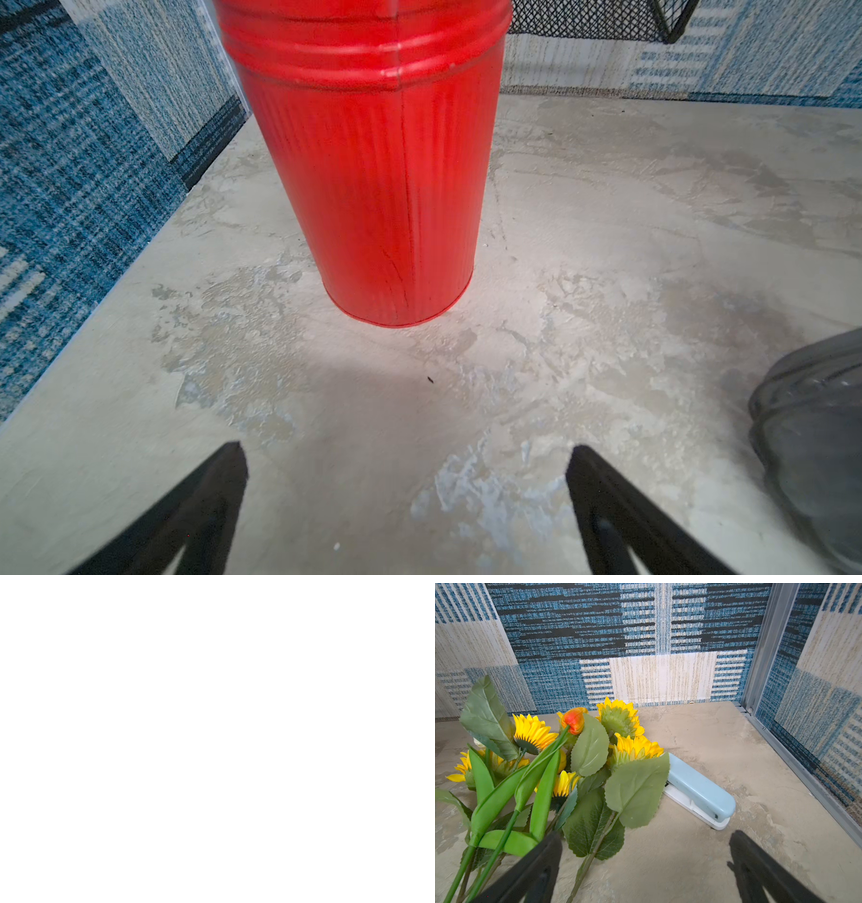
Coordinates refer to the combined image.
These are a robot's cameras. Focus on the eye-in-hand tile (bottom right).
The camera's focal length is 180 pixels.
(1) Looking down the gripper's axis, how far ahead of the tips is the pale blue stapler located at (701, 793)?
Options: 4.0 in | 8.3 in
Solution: 4.0 in
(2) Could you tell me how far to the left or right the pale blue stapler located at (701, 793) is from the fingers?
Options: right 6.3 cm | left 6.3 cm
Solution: right 6.3 cm
